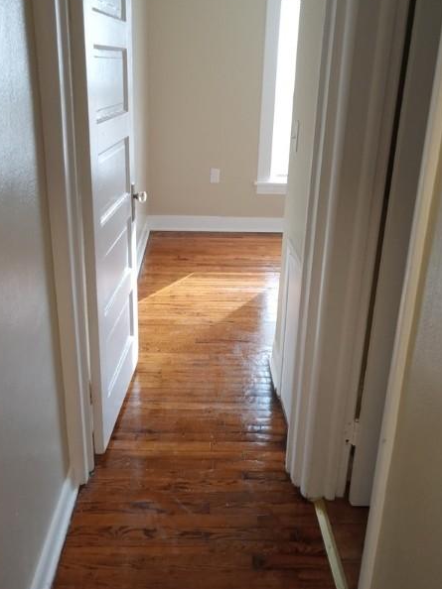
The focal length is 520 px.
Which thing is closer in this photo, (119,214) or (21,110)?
(21,110)

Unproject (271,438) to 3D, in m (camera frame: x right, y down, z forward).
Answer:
(0.21, 0.60, 2.20)

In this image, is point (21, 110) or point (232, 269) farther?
point (232, 269)

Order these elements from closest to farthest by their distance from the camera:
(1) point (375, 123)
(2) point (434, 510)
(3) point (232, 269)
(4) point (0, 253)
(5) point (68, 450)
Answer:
1. (2) point (434, 510)
2. (4) point (0, 253)
3. (1) point (375, 123)
4. (5) point (68, 450)
5. (3) point (232, 269)

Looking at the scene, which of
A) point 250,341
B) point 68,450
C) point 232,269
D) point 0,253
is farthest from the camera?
point 232,269

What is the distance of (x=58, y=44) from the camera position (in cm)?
136

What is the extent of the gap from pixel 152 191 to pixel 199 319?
6.35 ft

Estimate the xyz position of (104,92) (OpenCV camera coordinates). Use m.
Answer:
(-0.40, -0.70, 1.78)

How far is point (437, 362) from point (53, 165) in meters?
1.12

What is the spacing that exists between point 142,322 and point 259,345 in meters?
0.72

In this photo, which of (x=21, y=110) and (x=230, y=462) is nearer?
(x=21, y=110)

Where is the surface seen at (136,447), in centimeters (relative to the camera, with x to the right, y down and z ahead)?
(-34, 61, 212)

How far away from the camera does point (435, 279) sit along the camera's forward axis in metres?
0.90

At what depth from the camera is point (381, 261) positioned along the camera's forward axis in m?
1.53

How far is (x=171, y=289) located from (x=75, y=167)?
204cm

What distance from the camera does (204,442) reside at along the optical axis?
2.16 meters

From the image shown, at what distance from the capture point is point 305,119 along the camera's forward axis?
6.19 ft

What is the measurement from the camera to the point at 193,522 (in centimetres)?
179

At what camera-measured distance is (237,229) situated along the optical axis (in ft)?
15.9

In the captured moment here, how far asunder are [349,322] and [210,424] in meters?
0.92

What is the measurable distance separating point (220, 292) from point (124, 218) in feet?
4.79

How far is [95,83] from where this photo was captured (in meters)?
1.64

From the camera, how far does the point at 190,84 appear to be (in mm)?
4343
